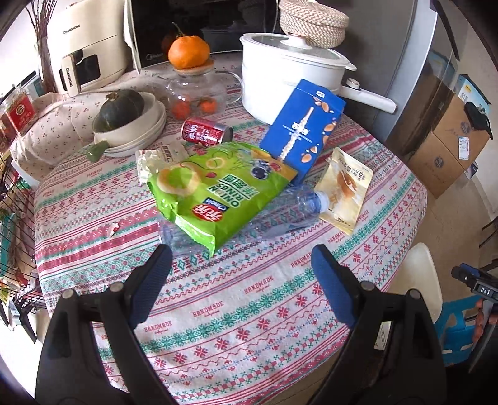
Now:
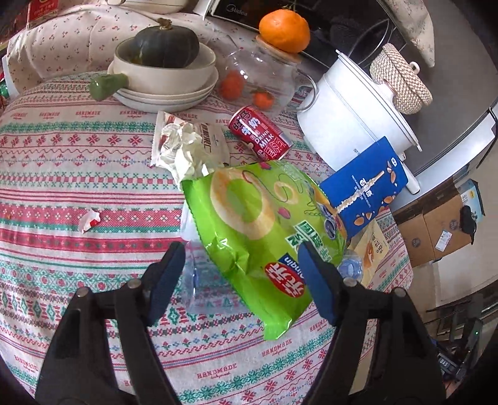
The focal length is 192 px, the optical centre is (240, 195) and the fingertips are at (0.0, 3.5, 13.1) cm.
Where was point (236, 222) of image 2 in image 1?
[173, 190]
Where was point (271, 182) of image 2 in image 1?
[205, 160]
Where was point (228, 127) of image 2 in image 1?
[184, 139]
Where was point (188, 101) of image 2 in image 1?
[151, 135]
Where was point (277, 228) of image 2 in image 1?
[201, 185]
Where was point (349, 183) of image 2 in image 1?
[283, 133]
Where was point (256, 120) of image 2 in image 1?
[195, 126]
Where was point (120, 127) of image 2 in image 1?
[117, 171]
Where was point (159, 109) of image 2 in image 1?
[135, 149]
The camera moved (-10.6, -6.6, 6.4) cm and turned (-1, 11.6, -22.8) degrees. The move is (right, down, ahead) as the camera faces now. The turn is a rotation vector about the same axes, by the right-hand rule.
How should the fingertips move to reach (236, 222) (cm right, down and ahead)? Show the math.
Same point in image 1: (173, 190)
Lens distortion: small
Without the rotation = (173, 190) rotated by (1, -11.6, 22.8) degrees = (135, 150)
Parallax in x = 135 - 236 = -101 px
Pixels from centre = 135 - 240 = -105 px
Depth = (focal length * move right - pixels from centre * move ahead) / parallax = (192 * (-10.6) - (-105) * 6.4) / (-101) = (-2035.2 - (-672)) / (-101) = -1363.2 / (-101) = 13.5 cm
Right of the camera = (x - centre x) * depth / focal length = (236 - 240) * 13.5 / 192 = -0.3 cm
Down from the camera = (y - centre y) * depth / focal length = (222 - 195) * 13.5 / 192 = 1.9 cm
Offset = (right, down, depth) - fingertips = (-0.3, 1.9, 13.5) - (0.0, 3.5, 13.1) = (-0.3, -1.6, 0.4) cm
Between the fingers? maybe
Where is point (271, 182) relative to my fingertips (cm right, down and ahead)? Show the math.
Same point in image 1: (205, 160)
Lens distortion: small
Without the rotation = (205, 160) rotated by (1, -11.6, 22.8) degrees = (182, 135)
Parallax in x = 182 - 271 = -89 px
Pixels from centre = 182 - 240 = -58 px
Depth = (focal length * move right - pixels from centre * move ahead) / parallax = (192 * (-10.6) - (-58) * 6.4) / (-89) = (-2035.2 - (-371.2)) / (-89) = -1664 / (-89) = 18.7 cm
Right of the camera = (x - centre x) * depth / focal length = (271 - 240) * 18.7 / 192 = 3.0 cm
Down from the camera = (y - centre y) * depth / focal length = (182 - 195) * 18.7 / 192 = -1.3 cm
Offset = (right, down, depth) - fingertips = (3.0, -1.3, 18.7) - (0.0, 3.5, 13.1) = (3.0, -4.8, 5.6) cm
Between the fingers? no
